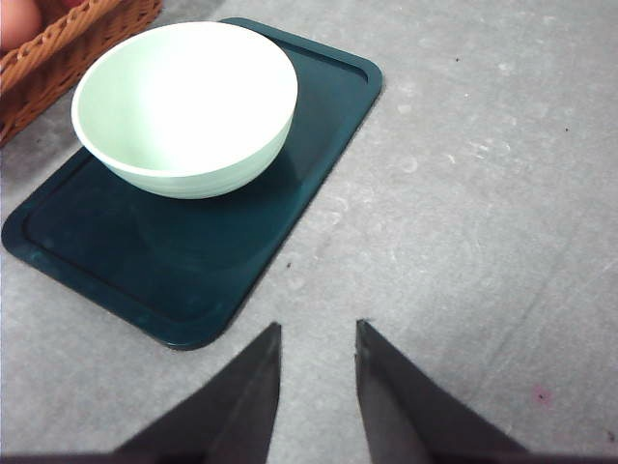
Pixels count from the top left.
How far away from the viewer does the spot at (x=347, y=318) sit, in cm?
Somewhere near 26 cm.
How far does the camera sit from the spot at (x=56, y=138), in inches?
Approximately 13 in.
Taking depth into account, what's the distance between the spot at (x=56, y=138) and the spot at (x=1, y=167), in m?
Straight line: 0.04 m.
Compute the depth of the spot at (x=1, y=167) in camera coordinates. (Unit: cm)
About 31 cm.
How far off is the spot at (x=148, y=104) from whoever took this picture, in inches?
12 in or so.
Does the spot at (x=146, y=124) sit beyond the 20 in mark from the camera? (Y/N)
N
